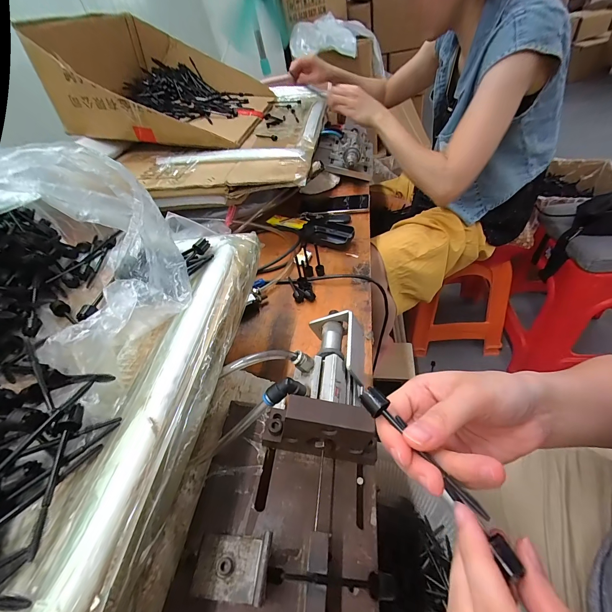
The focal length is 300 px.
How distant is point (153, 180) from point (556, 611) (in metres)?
0.749

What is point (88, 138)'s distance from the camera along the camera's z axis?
2.377 feet

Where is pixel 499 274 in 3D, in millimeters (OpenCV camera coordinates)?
(609, -98, 940)

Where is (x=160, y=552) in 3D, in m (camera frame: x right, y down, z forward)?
(-0.111, 0.188, 0.234)

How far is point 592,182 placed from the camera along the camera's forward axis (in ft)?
3.818

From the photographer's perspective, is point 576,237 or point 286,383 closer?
point 286,383

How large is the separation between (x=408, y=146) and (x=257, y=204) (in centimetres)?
33.9

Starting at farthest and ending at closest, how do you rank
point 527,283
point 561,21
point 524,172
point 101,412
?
point 527,283 → point 524,172 → point 561,21 → point 101,412

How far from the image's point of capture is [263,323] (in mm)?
464

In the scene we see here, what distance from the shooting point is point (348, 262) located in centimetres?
53.9

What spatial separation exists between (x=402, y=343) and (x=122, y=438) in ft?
3.141

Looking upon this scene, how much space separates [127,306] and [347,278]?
1.106ft

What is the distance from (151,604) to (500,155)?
876mm

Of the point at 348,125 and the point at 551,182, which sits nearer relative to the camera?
the point at 348,125

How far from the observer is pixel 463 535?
14.6 cm

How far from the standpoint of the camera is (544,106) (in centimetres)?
60.2

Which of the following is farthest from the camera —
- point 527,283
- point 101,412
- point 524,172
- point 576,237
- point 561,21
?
point 527,283

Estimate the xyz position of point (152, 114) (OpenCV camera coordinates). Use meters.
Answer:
(-0.325, -0.406, 0.639)

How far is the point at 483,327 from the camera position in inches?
42.29

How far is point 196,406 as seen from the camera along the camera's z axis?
0.733ft

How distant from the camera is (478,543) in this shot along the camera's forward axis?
14.1 cm

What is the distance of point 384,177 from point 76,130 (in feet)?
3.993
